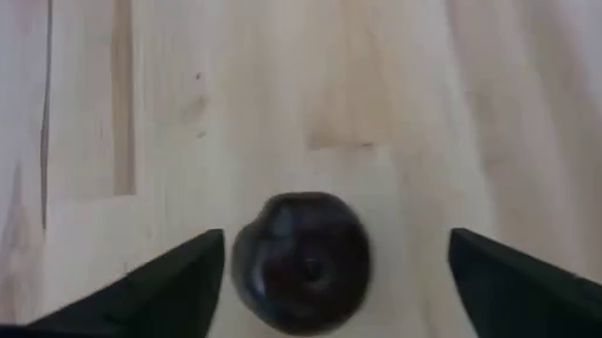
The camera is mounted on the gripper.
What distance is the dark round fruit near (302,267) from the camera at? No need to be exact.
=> 5 inches
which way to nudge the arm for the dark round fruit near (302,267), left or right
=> left
